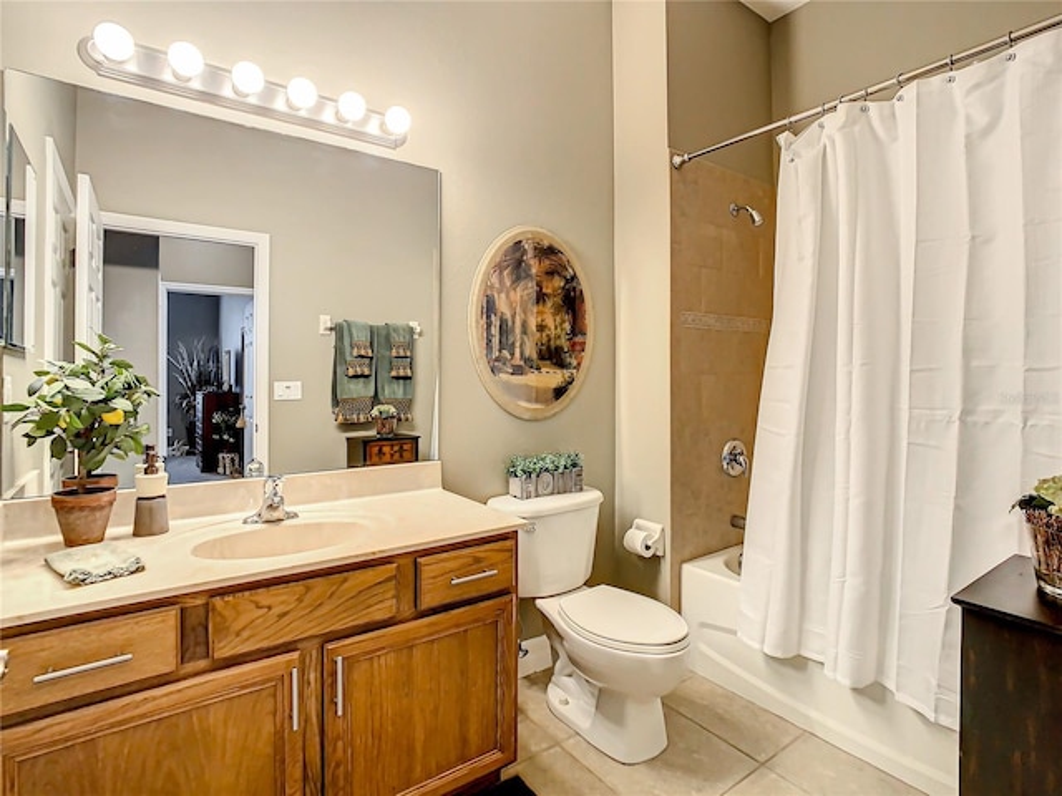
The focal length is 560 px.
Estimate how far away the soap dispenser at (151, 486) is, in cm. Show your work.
Edges: (151, 445), (151, 536)
Real span: about 23.3 cm
Span in pixels = 536 - 445 = 91 px
Depth = focal length * real span / span in pixels = 560 * 23.3 / 91 = 143.4 cm
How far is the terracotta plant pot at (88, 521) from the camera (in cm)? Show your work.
Edges: (50, 499), (116, 499)
Real span: about 15.1 cm
Span in pixels = 116 - 50 = 66 px
Depth = focal length * real span / span in pixels = 560 * 15.1 / 66 = 128.1 cm
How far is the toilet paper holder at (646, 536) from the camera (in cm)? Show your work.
Edges: (623, 538), (664, 538)
Real span: about 17.0 cm
Span in pixels = 664 - 623 = 41 px
Depth = focal length * real span / span in pixels = 560 * 17.0 / 41 = 232.2 cm
